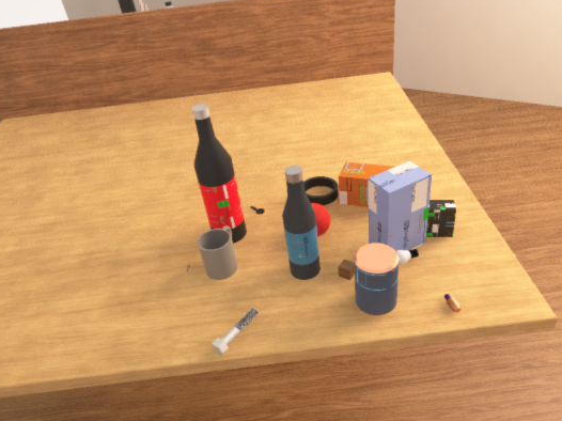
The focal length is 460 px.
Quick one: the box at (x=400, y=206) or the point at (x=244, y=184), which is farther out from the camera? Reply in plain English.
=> The point at (x=244, y=184) is the more distant one.
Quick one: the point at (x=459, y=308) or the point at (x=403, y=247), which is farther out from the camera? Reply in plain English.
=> The point at (x=403, y=247) is the more distant one.
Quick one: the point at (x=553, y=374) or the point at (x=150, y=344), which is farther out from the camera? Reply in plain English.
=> The point at (x=553, y=374) is the more distant one.
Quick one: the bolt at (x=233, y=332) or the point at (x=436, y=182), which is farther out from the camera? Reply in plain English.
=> The point at (x=436, y=182) is the more distant one.
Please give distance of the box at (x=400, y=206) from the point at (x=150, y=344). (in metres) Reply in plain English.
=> I get 0.507 meters.
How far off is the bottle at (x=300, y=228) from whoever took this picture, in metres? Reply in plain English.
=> I'd estimate 0.818 meters.
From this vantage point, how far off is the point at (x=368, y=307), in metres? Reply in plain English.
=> 0.791 meters from the camera.
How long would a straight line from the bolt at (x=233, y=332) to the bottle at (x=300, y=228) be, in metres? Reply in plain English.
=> About 0.213 meters apart.
